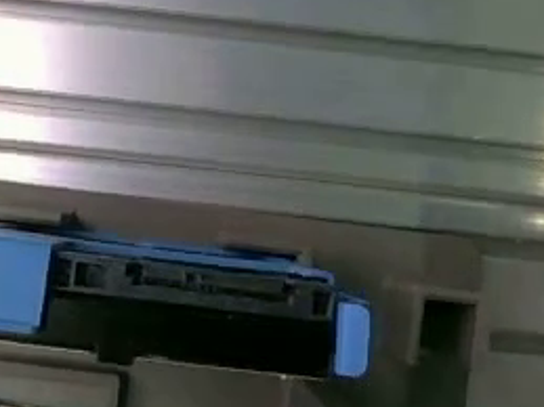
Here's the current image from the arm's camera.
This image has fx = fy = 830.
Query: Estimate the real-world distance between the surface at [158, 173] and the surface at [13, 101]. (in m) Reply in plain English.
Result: As the crow flies, the surface at [158, 173] to the surface at [13, 101] is 0.068 m.
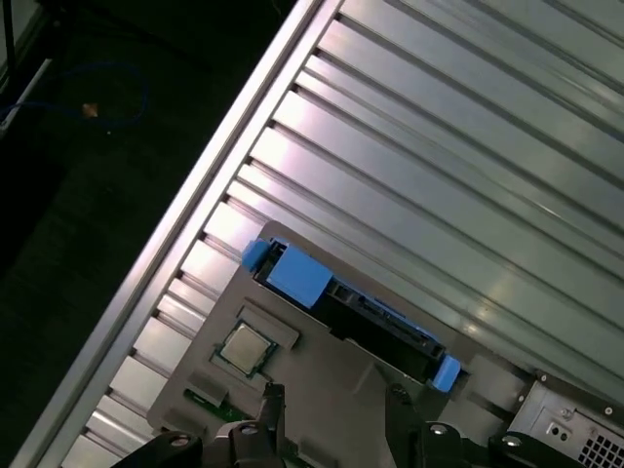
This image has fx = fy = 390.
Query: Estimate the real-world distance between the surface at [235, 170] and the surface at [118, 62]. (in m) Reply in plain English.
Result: As the crow flies, the surface at [235, 170] to the surface at [118, 62] is 1.089 m.
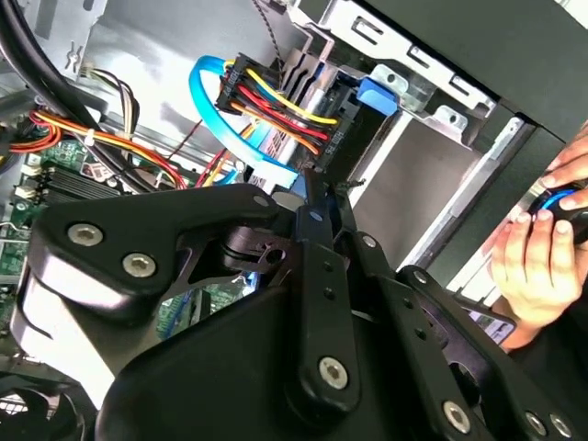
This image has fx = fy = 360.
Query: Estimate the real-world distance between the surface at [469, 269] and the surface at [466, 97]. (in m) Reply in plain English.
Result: As the crow flies, the surface at [469, 269] to the surface at [466, 97] is 0.326 m.
